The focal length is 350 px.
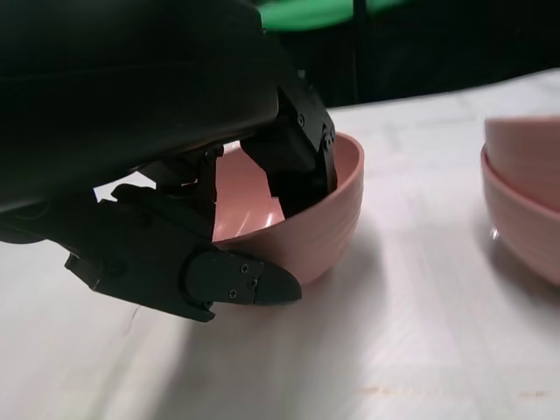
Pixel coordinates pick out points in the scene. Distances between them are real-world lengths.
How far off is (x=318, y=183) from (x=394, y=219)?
5.11 inches

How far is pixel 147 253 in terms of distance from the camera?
89mm

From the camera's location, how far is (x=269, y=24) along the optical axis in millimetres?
629

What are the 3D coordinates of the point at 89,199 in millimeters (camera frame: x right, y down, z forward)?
(-44, -2, 78)

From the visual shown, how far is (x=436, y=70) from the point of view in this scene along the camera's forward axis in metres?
0.726

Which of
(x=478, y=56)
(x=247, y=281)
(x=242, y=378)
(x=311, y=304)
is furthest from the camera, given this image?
(x=478, y=56)

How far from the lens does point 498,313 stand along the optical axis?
6.68 inches

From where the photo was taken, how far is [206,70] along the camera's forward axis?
73 mm

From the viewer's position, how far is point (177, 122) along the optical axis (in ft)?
0.223

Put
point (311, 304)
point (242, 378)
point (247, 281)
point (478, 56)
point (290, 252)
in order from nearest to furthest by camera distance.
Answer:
1. point (247, 281)
2. point (290, 252)
3. point (242, 378)
4. point (311, 304)
5. point (478, 56)

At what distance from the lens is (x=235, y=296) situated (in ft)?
0.375

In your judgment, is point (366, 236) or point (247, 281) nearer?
point (247, 281)

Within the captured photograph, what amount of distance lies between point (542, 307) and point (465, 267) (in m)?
0.040

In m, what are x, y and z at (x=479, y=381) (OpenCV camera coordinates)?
(0.082, 0.072, 0.144)

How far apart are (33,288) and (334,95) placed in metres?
0.662

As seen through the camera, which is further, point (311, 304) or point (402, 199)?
point (402, 199)

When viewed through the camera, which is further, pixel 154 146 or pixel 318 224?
pixel 318 224

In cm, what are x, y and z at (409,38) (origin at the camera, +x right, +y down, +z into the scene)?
(25.4, -35.2, 70.3)

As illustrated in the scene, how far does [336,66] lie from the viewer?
28.70 inches

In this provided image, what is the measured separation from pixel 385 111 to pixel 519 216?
0.313 meters

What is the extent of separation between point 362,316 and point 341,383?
1.53 inches

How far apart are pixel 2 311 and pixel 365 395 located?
9.60 inches

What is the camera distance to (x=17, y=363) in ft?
0.640
